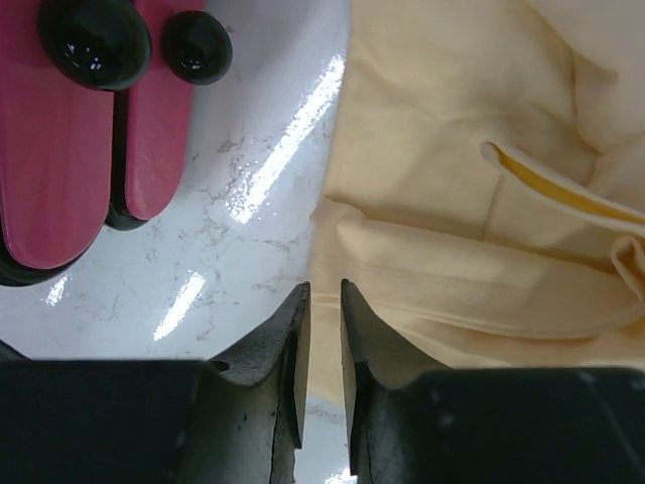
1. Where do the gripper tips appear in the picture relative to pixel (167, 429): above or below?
above
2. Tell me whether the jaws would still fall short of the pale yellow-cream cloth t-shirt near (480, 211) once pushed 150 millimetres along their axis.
no
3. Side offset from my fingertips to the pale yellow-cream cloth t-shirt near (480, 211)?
right: 0.084 metres
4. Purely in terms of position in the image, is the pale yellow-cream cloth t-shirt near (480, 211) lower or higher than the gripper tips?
higher
